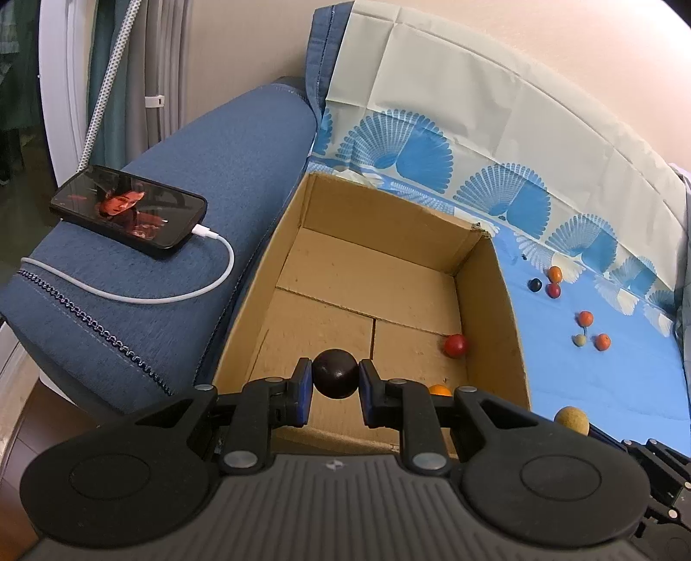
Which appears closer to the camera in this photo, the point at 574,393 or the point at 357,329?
the point at 357,329

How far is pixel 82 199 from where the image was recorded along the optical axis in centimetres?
21.9

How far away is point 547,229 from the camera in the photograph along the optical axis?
0.698 meters

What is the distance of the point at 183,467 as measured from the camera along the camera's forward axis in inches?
2.09

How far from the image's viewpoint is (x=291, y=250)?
0.449 m

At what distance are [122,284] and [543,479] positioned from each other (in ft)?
0.854

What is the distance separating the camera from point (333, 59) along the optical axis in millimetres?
553

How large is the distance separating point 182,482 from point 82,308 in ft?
0.656

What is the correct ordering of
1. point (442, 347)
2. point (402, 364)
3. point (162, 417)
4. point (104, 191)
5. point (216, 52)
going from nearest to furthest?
1. point (162, 417)
2. point (104, 191)
3. point (402, 364)
4. point (442, 347)
5. point (216, 52)

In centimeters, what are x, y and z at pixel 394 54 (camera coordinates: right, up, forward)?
(12.0, 48.4, 52.6)

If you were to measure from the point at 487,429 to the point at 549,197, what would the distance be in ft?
2.655

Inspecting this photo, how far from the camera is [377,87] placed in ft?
1.866

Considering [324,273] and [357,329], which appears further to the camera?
[324,273]

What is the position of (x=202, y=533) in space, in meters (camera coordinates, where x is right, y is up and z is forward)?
(-0.022, -0.039, 0.037)

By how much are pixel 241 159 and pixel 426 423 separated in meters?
0.385

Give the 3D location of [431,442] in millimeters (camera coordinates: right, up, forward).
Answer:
(22, -36, 66)

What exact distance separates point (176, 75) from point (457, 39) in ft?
2.484

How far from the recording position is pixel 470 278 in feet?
1.489

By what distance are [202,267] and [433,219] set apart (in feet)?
1.070

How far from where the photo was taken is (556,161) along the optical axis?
1.959ft

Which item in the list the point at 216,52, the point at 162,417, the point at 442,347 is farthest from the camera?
the point at 216,52

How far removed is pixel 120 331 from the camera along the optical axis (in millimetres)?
190

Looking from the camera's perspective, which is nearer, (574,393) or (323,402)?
(323,402)
